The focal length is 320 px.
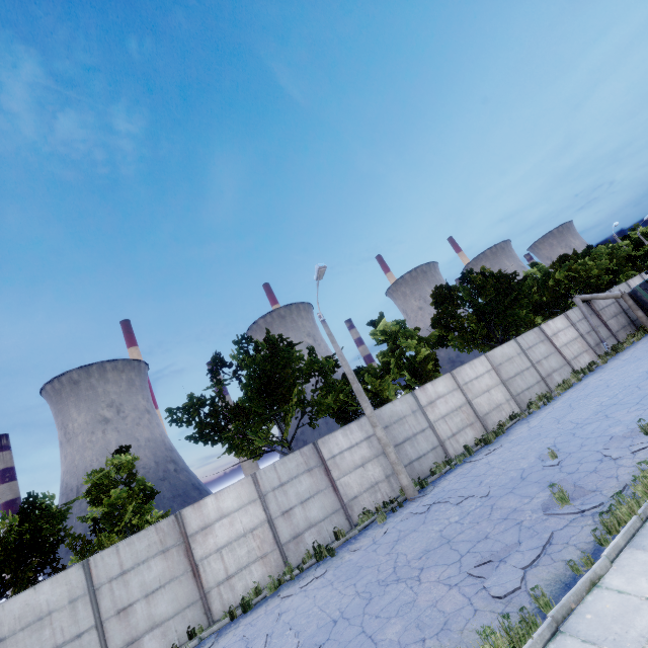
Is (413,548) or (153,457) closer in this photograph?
(413,548)

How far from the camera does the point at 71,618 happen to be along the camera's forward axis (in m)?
10.0

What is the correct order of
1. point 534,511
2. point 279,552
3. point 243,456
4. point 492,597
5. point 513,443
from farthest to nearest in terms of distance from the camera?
point 243,456, point 513,443, point 279,552, point 534,511, point 492,597

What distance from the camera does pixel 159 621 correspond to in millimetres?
10578

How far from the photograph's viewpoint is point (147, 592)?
35.3 feet

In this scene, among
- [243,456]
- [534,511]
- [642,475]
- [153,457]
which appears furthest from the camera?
[153,457]

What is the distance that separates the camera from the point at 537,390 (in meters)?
19.2

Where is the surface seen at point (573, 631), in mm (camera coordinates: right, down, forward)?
(3442, 4238, 4469)

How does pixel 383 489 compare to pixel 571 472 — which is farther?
pixel 383 489

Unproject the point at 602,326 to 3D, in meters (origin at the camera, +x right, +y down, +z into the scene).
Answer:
(20.14, 0.18, 23.39)

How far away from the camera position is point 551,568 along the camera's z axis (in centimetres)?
580

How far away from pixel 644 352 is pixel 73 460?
3822 inches

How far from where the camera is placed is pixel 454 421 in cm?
1675

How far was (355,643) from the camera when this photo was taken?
6.45m

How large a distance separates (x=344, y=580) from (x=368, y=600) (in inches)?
71.6

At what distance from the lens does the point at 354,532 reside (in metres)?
12.5

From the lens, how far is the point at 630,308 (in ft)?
76.1

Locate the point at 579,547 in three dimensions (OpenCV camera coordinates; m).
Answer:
(4.70, 4.10, 5.96)

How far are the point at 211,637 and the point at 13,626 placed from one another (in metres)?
5.82

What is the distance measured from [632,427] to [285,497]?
39.3ft

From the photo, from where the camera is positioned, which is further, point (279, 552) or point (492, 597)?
point (279, 552)

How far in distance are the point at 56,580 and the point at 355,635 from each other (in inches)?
392

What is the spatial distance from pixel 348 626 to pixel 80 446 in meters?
89.8
